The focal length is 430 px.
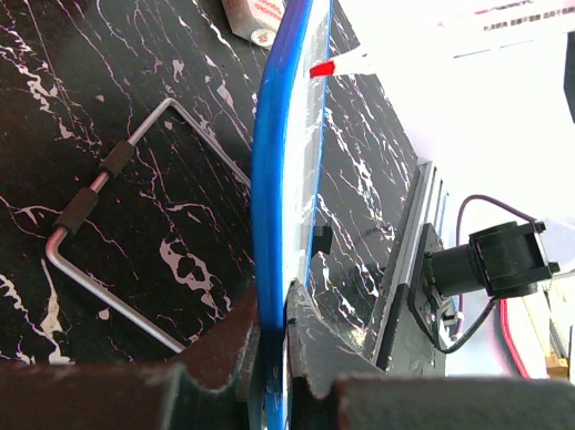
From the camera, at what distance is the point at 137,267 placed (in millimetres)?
231

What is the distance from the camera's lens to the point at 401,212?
1.989 feet

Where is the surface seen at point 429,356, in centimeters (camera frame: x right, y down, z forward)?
(16.8, 16.8, 50.6)

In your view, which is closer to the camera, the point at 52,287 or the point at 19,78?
the point at 52,287

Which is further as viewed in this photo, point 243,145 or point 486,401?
point 243,145

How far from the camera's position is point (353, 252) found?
17.61 inches

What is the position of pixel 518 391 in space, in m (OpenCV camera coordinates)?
(0.018, 0.014, 0.034)

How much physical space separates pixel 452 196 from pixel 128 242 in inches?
30.35

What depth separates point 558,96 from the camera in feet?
2.378

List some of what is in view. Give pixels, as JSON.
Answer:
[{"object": "bent metal wire stand", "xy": [80, 210]}]

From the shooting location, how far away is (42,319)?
18.3 cm

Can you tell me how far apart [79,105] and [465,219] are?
820mm

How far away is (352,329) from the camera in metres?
0.395

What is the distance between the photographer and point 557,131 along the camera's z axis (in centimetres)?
75.4

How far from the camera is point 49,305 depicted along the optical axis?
0.187 metres

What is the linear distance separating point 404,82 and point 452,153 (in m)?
0.164

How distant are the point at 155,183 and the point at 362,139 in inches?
14.46
